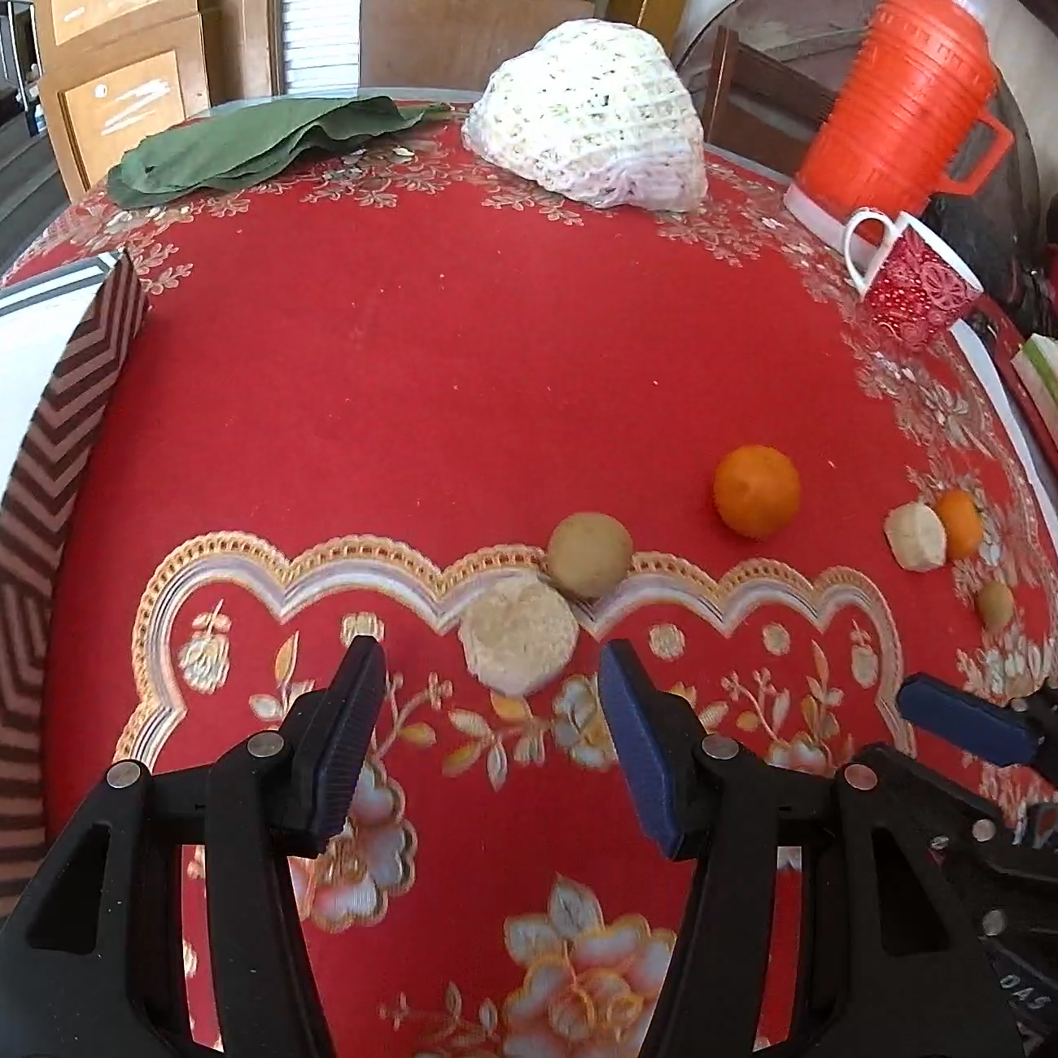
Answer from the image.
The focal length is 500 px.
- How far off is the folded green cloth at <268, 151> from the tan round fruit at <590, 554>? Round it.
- around 32 centimeters
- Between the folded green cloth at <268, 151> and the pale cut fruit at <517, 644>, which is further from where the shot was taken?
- the folded green cloth
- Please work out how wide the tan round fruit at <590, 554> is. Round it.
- around 2 centimeters
